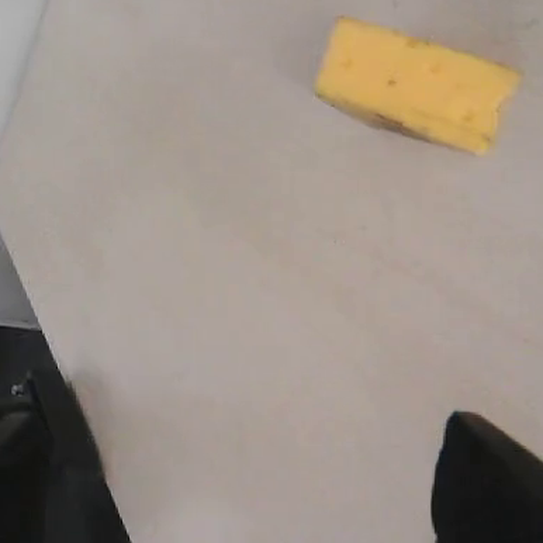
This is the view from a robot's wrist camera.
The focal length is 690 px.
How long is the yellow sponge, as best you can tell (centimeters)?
7.5 cm
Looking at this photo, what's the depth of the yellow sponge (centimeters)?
26.6 cm
